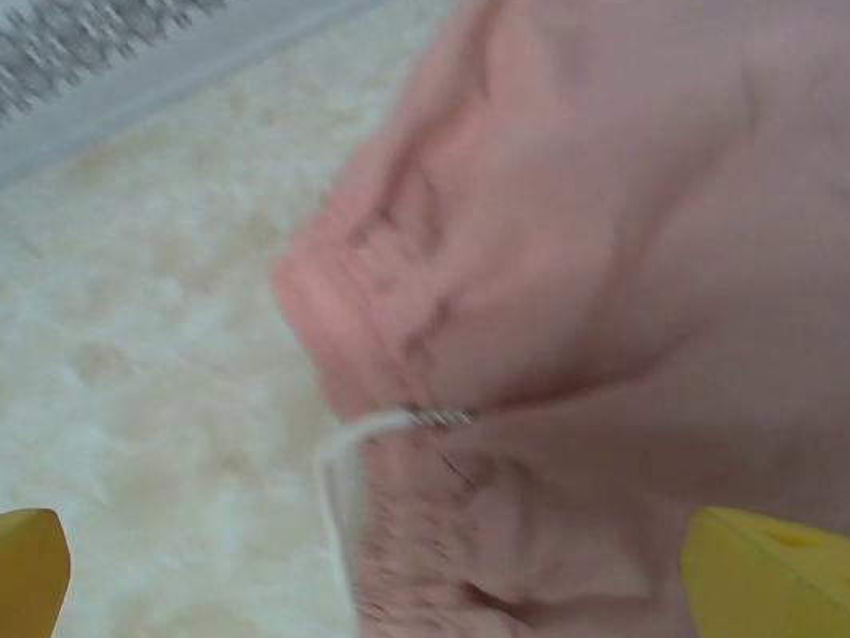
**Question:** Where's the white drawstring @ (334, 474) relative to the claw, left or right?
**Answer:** Left.

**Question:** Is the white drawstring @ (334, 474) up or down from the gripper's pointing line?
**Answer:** Down.

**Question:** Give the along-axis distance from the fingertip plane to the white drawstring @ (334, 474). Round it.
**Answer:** About 15 centimeters.

